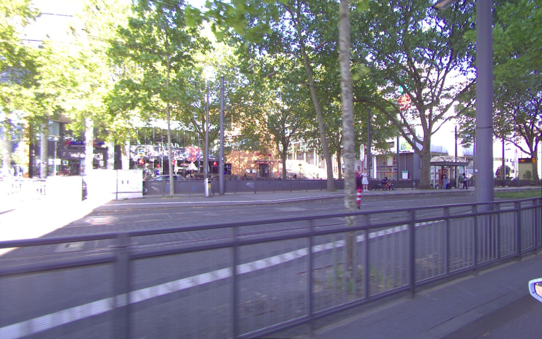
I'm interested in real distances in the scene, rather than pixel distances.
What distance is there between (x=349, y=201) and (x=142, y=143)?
58.3 m

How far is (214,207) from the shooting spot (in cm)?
1161

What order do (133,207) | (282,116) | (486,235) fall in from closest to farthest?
(486,235)
(133,207)
(282,116)

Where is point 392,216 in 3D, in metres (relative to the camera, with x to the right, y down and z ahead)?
(4.12, 1.49, 9.62)

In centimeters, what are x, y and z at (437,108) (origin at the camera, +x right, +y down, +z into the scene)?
(1414, -520, 2387)

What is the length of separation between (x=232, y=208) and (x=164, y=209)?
264 centimetres

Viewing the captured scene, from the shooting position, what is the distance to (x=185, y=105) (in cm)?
1669

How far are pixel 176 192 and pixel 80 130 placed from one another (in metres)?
22.8

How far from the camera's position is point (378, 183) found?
24.8m

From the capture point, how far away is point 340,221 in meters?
8.38

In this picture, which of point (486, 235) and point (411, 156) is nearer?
point (486, 235)

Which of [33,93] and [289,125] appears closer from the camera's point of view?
[33,93]

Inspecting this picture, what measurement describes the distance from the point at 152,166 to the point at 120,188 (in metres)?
45.1

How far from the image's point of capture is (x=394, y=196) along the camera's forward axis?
59.2ft

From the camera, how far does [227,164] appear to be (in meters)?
66.0

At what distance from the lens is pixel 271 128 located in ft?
114

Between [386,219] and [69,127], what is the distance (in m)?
33.0

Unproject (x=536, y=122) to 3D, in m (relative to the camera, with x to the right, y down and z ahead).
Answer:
(38.94, -7.01, 41.08)

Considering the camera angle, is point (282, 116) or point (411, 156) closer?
point (282, 116)

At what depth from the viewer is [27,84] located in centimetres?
2647

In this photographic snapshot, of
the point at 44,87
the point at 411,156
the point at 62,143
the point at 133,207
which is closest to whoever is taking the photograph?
the point at 133,207

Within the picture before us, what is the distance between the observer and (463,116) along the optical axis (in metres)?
38.2

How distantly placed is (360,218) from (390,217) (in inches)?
42.0
